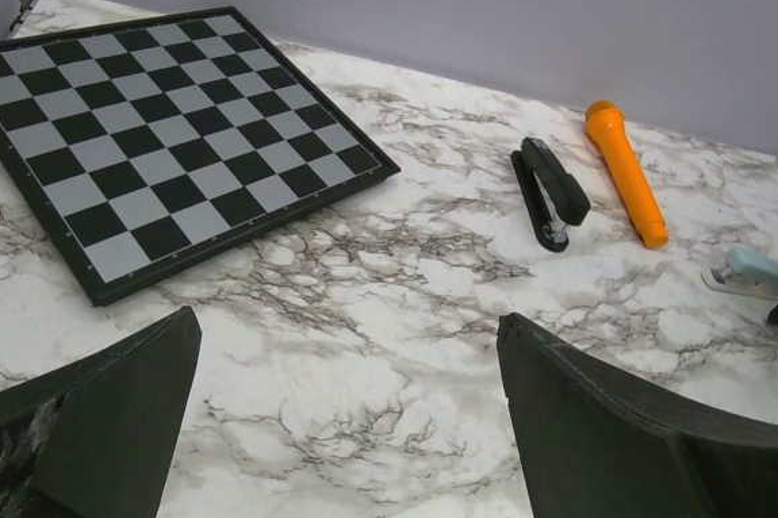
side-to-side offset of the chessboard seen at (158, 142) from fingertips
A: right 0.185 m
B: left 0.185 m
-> B: left 0.185 m
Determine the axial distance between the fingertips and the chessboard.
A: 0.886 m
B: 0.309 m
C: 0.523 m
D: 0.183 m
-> B: 0.309 m
